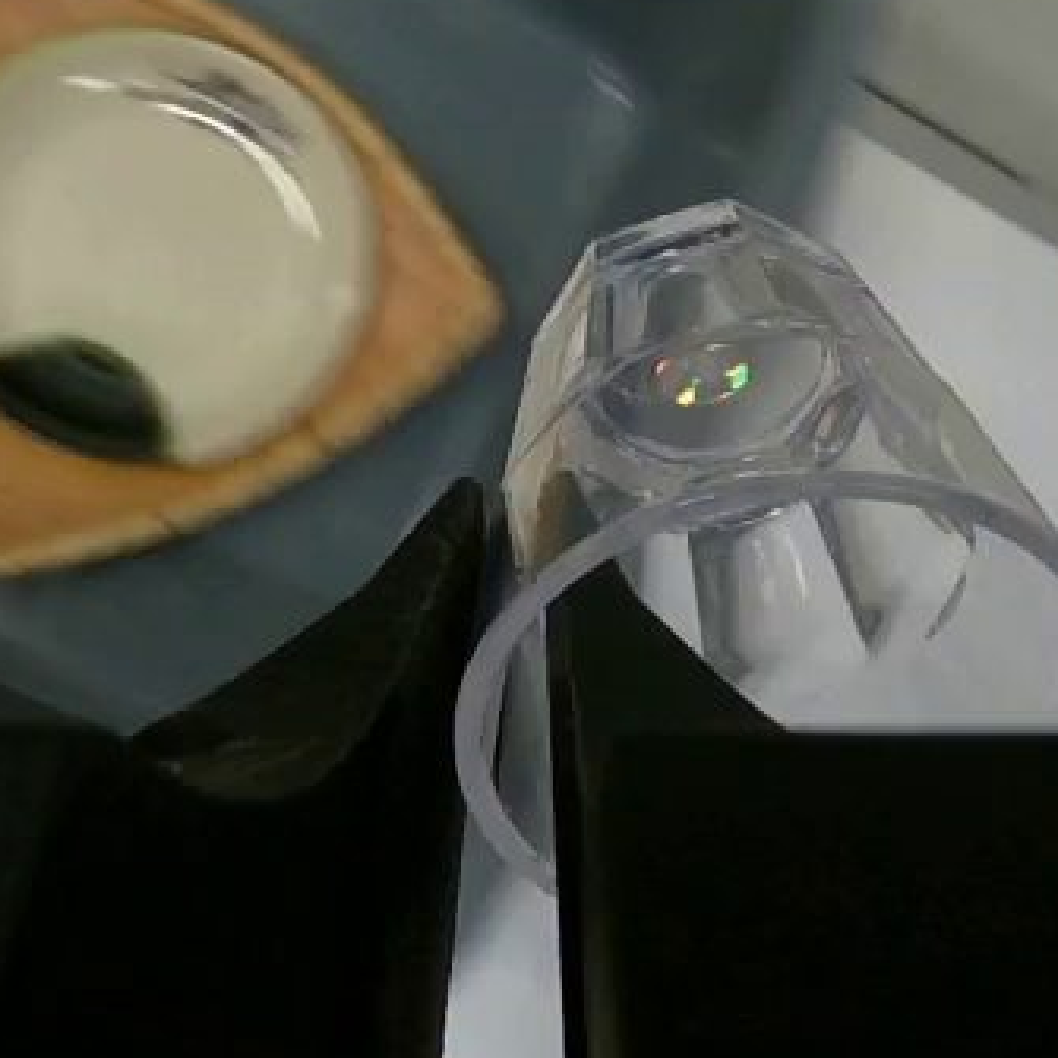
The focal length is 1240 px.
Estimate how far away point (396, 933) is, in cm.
6.3
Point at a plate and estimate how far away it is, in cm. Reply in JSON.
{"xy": [134, 222], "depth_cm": 44.4}
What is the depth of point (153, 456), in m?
0.426
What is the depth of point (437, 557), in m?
0.115
